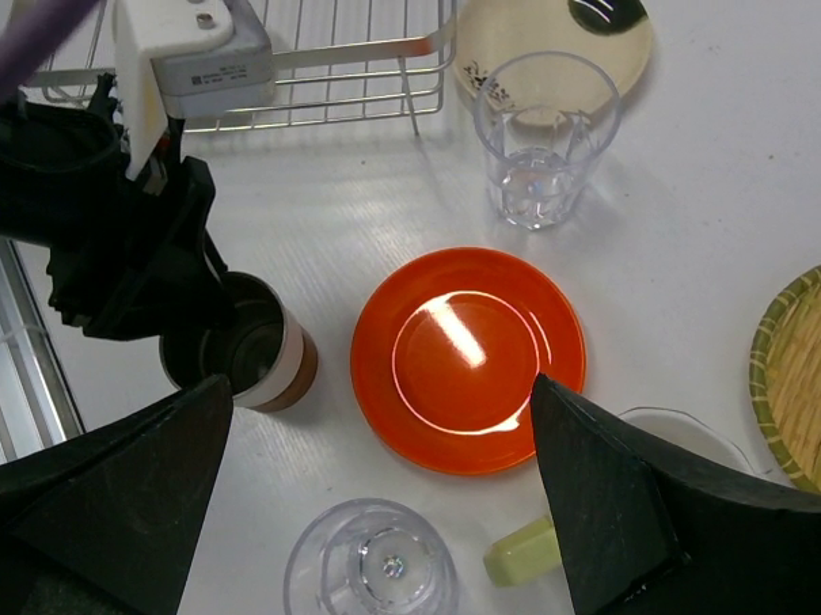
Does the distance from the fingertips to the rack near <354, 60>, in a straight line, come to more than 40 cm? no
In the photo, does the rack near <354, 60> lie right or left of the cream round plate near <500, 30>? left
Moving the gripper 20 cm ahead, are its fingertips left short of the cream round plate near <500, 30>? yes
